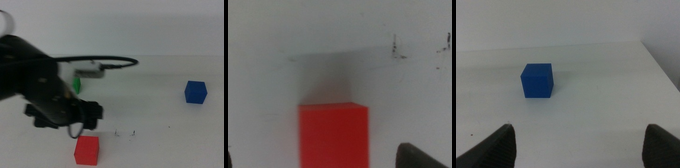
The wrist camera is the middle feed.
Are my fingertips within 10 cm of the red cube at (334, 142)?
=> Yes
